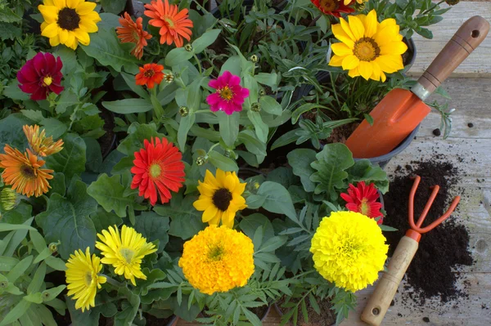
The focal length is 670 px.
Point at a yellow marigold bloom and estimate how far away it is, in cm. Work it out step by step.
Position in the image: (349, 250)
Edge pixels: (332, 212), (365, 287)
Size in pixels = sqrt((365 - 332)^2 + (287 - 212)^2) = 82 px
Real size ≈ 8.0 cm
Distance = focal length * real size / size in pixels = 670 * 8.0 / 82 = 65.4 cm
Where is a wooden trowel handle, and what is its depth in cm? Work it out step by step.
Position in the image: (455, 52)
Edge pixels: (417, 94), (484, 19)
Size in pixels = sqrt((484 - 417)^2 + (94 - 19)^2) = 101 px
Real size ≈ 11.0 cm
Distance = focal length * real size / size in pixels = 670 * 11.0 / 101 = 73.0 cm
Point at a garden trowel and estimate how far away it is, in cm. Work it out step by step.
Position in the image: (413, 100)
Edge pixels: (356, 156), (485, 20)
Size in pixels = sqrt((485 - 356)^2 + (156 - 20)^2) = 187 px
Real size ≈ 22.0 cm
Distance = focal length * real size / size in pixels = 670 * 22.0 / 187 = 78.8 cm
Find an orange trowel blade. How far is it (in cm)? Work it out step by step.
Position in the image: (388, 124)
Edge pixels: (353, 155), (419, 98)
Size in pixels = sqrt((419 - 353)^2 + (155 - 98)^2) = 87 px
Real size ≈ 10.5 cm
Distance = focal length * real size / size in pixels = 670 * 10.5 / 87 = 80.9 cm
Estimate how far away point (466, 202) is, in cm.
90.6
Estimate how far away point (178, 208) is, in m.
0.766
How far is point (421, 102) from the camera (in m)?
0.776
